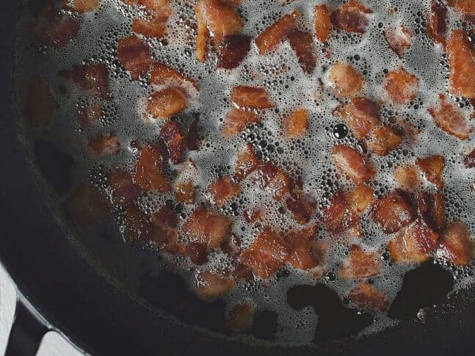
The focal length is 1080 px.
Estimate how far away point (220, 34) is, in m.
0.502
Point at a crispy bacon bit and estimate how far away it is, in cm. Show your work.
Location: (463, 65)
Endpoints: (457, 28), (468, 98)
Apparent span = sqrt((468 - 457)^2 + (98 - 28)^2) = 71 px
Real span: about 3.3 cm
Distance from the camera = focal length * real span / apparent span = 1080 * 3.3 / 71 = 50.2 cm
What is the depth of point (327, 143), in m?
0.509
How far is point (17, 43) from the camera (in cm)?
50.7
